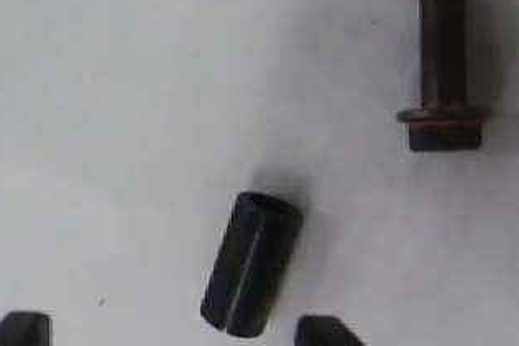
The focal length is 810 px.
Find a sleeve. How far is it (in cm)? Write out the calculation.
Location: (253, 263)
Edges: (228, 335), (274, 198)
Span in the image = √((274 − 228)² + (335 − 198)²) = 145 px
Real span ≈ 3.6 cm
Depth = focal length × real span ÷ span in the image = 810 × 3.6 ÷ 145 = 20.1 cm
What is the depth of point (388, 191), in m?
0.196
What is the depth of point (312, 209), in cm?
20.5
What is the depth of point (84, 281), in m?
0.241
